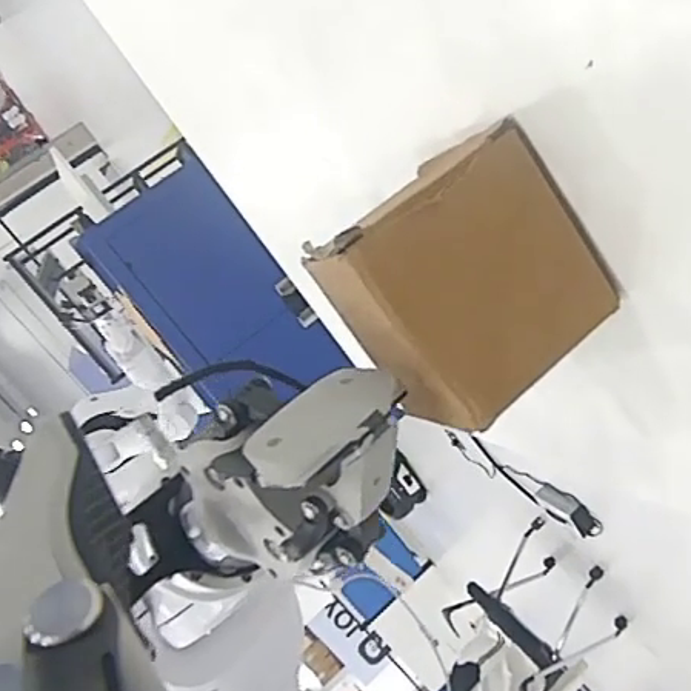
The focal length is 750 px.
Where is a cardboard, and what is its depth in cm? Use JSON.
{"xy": [473, 276], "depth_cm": 26.6}
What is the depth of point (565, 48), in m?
0.223
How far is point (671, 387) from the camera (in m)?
0.307
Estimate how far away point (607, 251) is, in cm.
27.7
